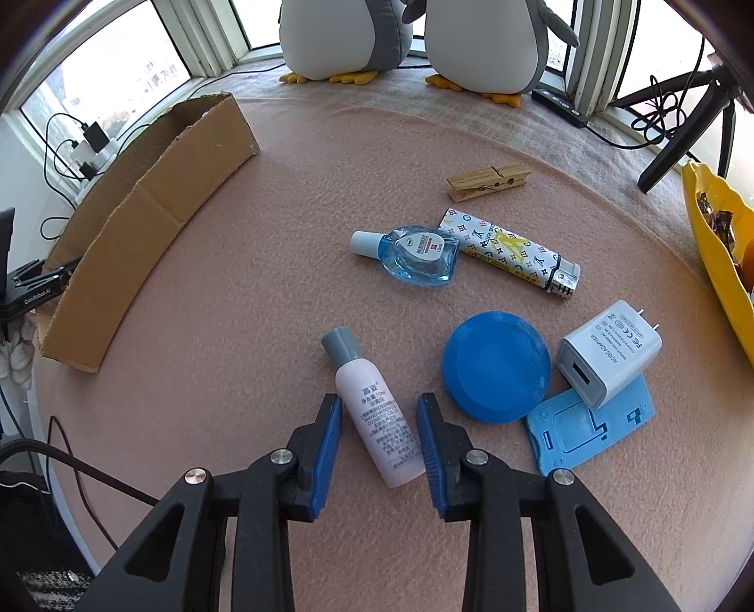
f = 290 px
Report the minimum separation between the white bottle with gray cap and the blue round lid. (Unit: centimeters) 2cm
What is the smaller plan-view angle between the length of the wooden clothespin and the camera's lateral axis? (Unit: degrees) 20 degrees
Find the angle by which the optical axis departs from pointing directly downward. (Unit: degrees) 25 degrees
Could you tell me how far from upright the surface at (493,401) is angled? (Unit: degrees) 88 degrees
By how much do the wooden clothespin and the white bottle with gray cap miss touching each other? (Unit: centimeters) 10cm
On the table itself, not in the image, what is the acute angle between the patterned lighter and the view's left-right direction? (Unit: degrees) 29 degrees
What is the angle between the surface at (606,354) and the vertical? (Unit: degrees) 65 degrees
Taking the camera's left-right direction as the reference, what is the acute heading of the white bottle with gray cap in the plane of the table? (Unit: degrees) 63 degrees
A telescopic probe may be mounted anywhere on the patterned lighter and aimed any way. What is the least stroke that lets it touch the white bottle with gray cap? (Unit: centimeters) 7cm
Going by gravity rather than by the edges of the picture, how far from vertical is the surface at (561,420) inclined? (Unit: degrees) 87 degrees
